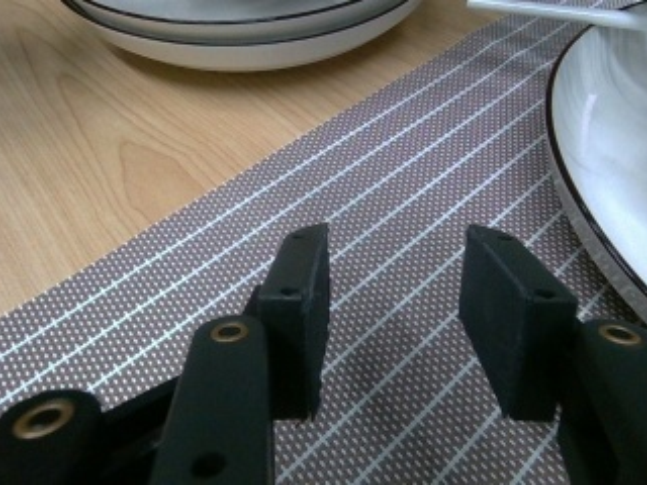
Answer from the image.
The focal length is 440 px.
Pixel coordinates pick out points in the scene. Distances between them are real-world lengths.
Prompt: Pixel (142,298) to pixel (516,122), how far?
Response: Looks like 150 millimeters.

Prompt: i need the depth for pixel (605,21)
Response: Estimated at 150 millimeters.

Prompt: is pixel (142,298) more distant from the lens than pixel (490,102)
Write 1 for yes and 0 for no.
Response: 0

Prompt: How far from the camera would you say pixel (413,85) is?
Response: The camera is 185 millimeters from pixel (413,85).

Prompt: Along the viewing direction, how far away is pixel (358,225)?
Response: It's about 146 millimeters away.

